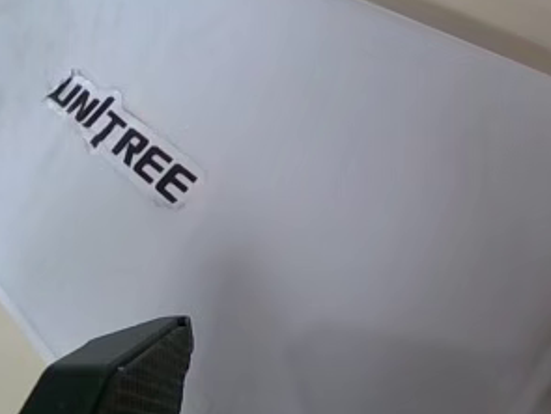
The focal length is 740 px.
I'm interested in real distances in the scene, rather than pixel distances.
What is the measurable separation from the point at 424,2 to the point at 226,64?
0.040m

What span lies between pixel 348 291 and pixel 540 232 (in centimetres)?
2.7

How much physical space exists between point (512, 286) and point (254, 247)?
0.042m

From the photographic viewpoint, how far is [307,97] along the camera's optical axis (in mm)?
119

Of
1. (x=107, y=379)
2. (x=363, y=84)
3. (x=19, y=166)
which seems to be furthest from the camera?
(x=19, y=166)

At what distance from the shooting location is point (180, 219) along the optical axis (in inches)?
4.98

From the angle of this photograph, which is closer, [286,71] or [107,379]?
[107,379]

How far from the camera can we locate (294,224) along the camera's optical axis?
110 millimetres

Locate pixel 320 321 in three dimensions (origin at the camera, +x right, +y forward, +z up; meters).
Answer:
(0.006, 0.100, -0.016)

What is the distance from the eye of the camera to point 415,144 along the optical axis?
0.335 ft

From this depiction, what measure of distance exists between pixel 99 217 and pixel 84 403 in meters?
0.073

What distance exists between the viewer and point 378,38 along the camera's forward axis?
11.5 centimetres

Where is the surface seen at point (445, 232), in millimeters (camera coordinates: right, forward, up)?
(22, 94, -3)

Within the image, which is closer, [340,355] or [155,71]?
[340,355]

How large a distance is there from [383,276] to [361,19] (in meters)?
0.045

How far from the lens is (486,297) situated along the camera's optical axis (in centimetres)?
8.7

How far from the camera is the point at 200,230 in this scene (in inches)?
4.82

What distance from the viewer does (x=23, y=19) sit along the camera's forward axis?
186 mm

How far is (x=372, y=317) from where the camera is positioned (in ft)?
0.313

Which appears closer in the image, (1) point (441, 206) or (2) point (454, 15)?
(1) point (441, 206)

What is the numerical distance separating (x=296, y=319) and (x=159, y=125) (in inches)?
2.08

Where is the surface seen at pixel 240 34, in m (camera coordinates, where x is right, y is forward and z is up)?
(-0.006, 0.135, 0.031)

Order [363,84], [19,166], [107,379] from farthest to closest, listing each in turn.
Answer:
1. [19,166]
2. [363,84]
3. [107,379]
